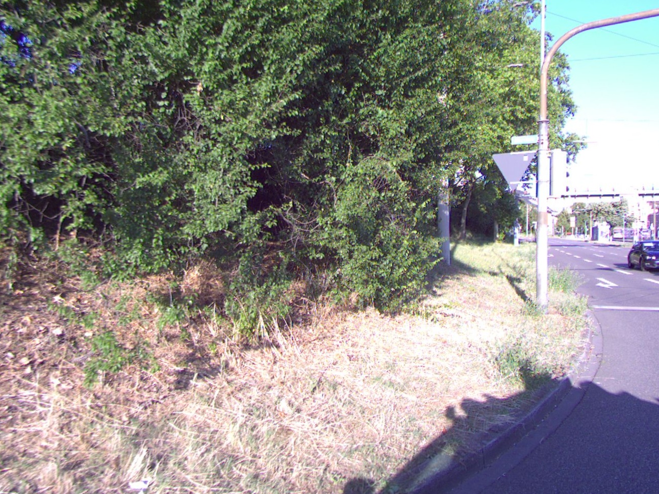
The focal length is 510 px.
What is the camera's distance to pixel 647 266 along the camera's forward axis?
2539cm

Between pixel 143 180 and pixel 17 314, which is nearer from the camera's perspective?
pixel 143 180

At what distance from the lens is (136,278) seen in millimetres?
4518

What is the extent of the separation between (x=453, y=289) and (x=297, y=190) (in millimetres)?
5094

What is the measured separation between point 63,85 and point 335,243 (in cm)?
336

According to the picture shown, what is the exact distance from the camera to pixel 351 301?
262 inches

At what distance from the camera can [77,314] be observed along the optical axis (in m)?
4.42

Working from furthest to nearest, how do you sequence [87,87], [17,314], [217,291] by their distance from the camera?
[217,291]
[17,314]
[87,87]

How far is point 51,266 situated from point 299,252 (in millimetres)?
2747

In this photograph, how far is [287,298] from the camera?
6.12 m

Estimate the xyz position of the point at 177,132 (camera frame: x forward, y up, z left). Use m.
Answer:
(4.23, 0.94, 1.30)

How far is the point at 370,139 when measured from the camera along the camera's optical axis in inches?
251

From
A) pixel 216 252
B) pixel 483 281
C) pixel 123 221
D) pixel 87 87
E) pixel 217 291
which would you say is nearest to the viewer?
pixel 87 87

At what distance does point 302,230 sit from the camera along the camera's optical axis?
20.8 ft

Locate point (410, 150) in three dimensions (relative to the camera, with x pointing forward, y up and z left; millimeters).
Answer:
(6670, 1206, -1047)

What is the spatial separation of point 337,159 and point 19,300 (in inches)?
146

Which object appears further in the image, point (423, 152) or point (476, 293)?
point (476, 293)

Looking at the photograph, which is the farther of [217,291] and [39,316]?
[217,291]

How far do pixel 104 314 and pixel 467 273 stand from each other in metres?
11.9

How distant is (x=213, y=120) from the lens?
4242 mm

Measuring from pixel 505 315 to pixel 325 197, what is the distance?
190 inches

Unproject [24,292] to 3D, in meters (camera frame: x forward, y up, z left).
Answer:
(4.45, -0.41, 2.79)

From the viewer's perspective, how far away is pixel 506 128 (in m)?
31.1
